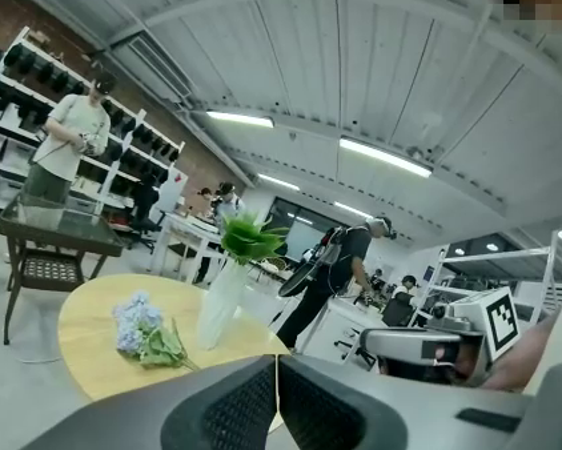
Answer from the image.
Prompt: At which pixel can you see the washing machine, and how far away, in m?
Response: not in view

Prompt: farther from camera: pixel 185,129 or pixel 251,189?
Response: pixel 251,189

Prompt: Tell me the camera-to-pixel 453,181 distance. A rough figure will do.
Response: roughly 2.3 m

